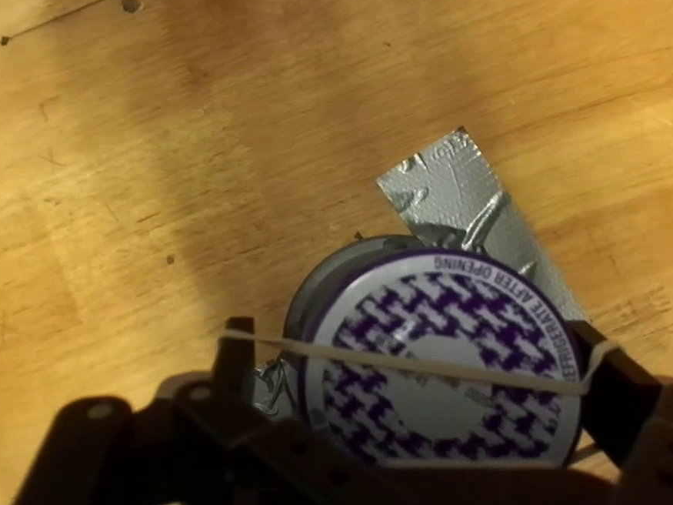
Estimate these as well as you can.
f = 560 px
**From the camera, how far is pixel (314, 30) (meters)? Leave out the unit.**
0.27

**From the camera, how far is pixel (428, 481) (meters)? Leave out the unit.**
0.09

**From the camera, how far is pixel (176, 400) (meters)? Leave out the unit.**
0.11

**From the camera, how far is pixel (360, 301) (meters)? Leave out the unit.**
0.14

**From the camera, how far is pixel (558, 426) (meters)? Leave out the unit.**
0.14

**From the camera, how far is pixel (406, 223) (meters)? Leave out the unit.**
0.27

